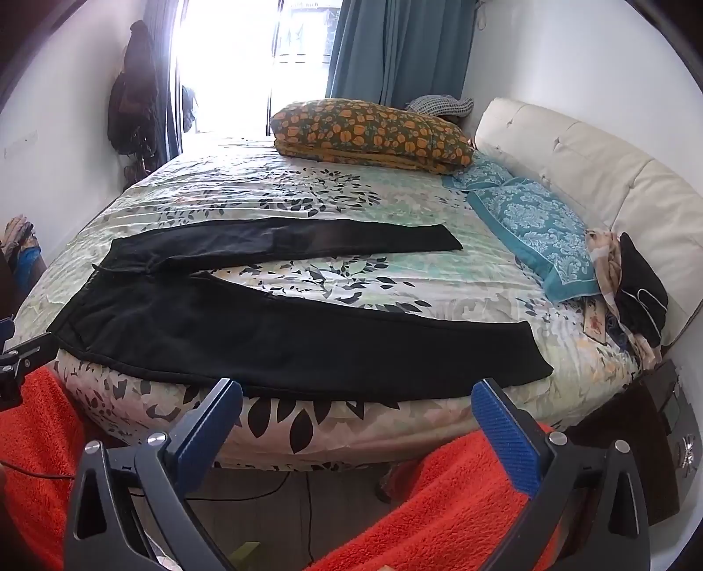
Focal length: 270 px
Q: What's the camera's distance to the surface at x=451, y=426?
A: About 33.0 cm.
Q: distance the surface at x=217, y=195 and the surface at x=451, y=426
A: About 86.9 cm.
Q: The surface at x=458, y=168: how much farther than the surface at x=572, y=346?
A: About 72.4 cm.
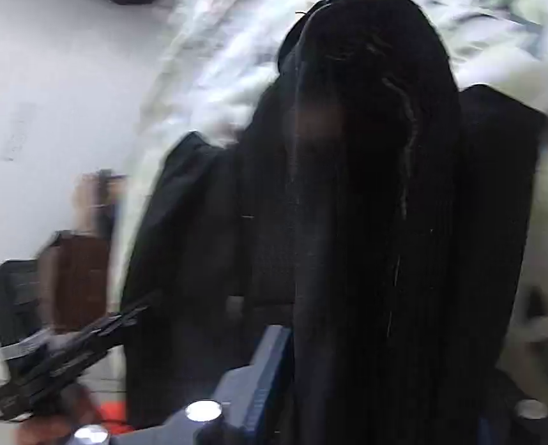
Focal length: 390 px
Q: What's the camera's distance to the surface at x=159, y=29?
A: About 235.5 cm.
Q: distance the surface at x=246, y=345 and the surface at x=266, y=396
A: About 9.0 cm.
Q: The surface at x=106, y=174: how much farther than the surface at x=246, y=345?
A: About 162.4 cm.
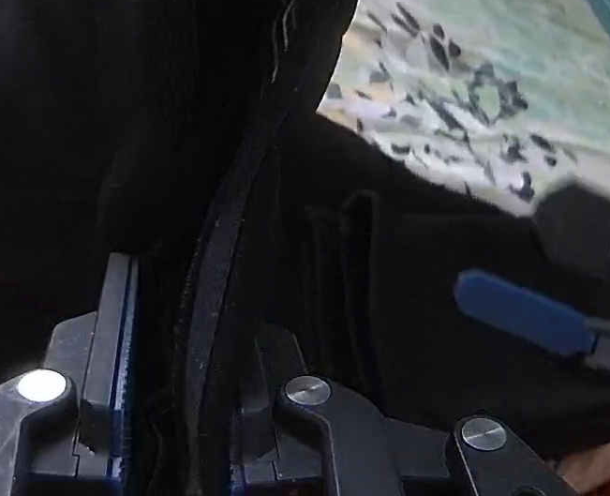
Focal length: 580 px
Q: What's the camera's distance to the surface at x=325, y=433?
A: About 8.0 cm.
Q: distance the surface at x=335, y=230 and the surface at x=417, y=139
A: About 14.9 cm.
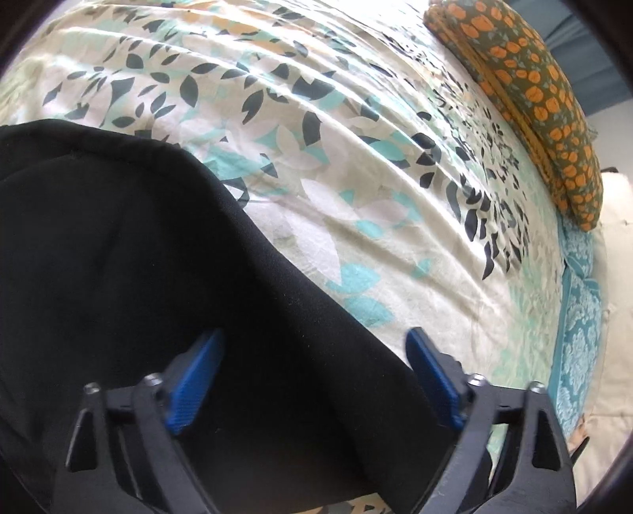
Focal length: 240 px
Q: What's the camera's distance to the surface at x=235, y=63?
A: About 14.0 cm.
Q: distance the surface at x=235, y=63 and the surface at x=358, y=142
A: About 12.1 cm.
